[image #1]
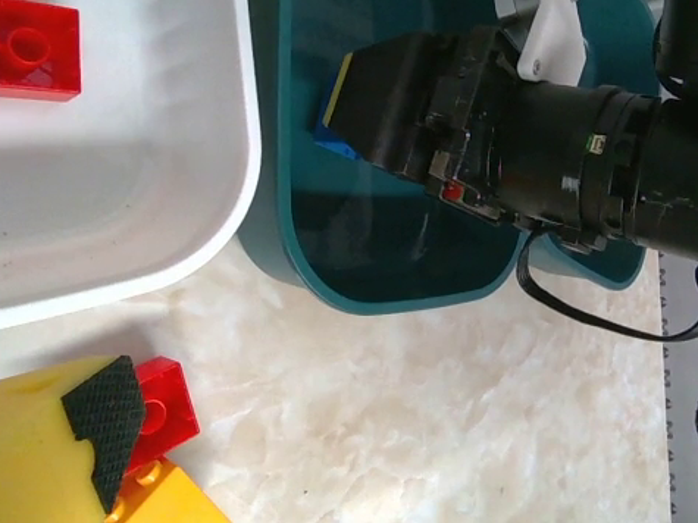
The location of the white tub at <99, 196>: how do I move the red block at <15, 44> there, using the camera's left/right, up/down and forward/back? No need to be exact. right 0 inches; down 2 inches; forward 1 inch
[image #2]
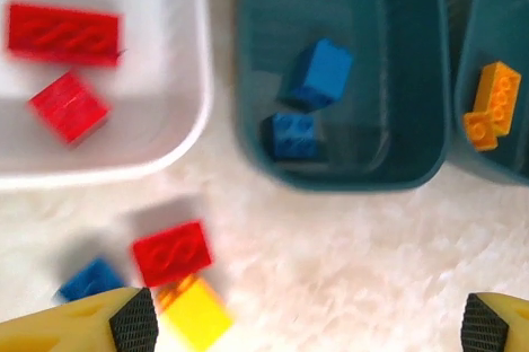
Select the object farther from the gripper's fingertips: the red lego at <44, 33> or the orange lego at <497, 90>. the orange lego
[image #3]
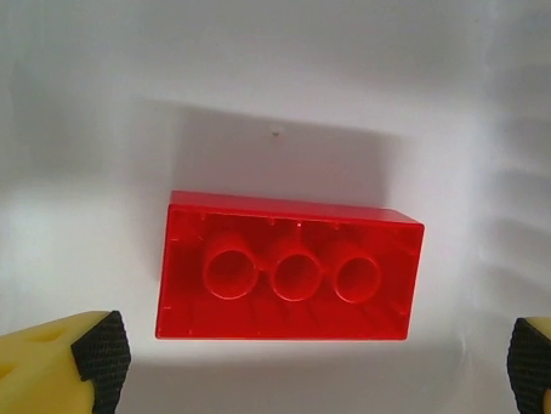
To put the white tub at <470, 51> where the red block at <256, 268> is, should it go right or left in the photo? left
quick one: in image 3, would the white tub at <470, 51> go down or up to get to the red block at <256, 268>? down
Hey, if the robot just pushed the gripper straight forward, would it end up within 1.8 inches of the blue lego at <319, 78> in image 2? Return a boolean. true
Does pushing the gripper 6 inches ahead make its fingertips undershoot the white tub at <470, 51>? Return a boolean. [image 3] false
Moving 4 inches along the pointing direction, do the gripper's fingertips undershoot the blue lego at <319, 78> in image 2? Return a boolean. true
